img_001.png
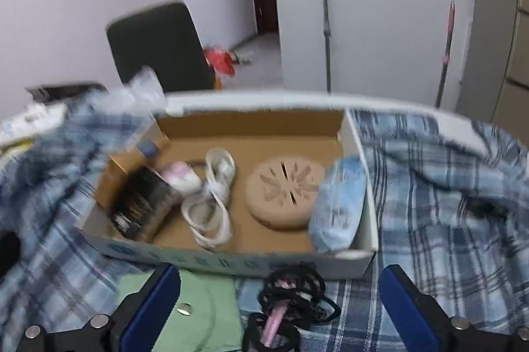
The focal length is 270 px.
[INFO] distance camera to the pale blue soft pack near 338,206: 18 cm.
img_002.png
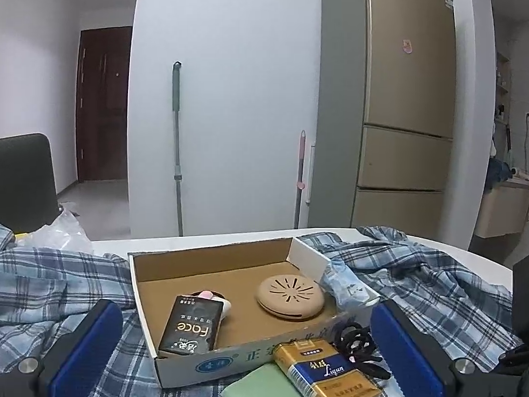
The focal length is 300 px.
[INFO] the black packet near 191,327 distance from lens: 25 cm.
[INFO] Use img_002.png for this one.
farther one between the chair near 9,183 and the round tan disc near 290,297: The chair.
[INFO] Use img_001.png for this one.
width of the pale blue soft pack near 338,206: 4 cm.
